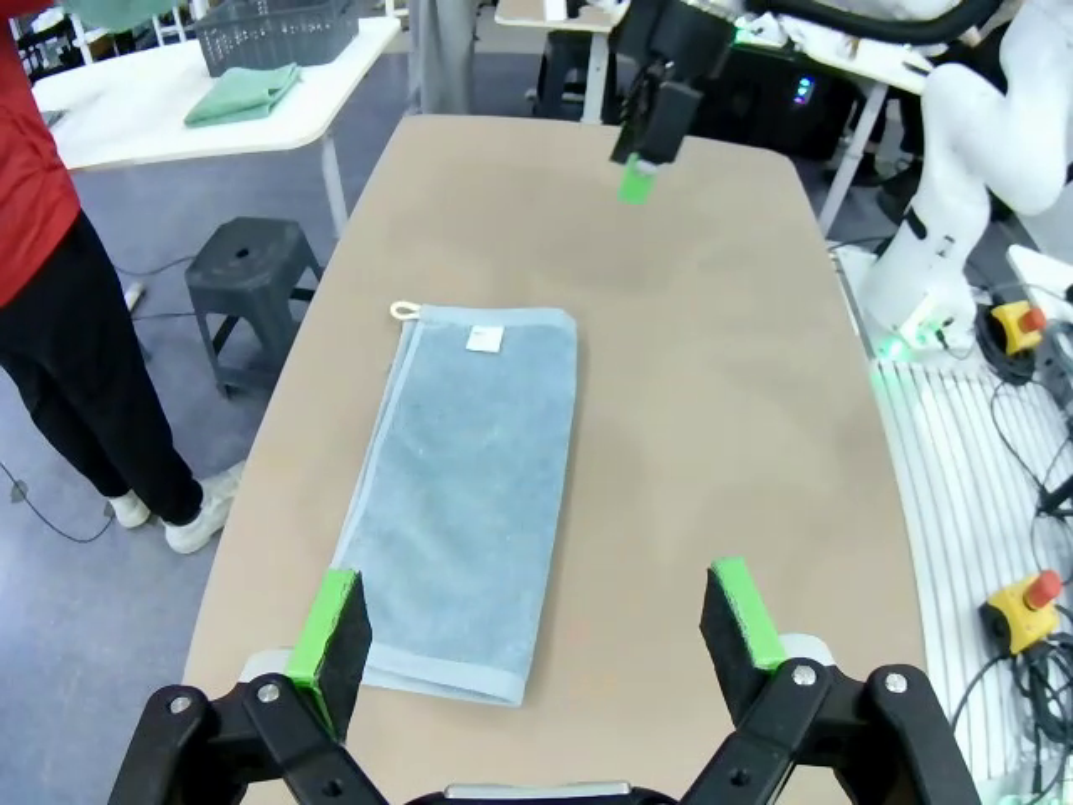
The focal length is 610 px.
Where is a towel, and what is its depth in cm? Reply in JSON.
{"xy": [460, 487], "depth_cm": 49.4}
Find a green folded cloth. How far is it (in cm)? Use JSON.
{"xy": [243, 94], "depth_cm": 83.5}
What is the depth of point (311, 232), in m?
2.020
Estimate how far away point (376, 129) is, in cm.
242.1
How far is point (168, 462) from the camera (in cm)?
111.3
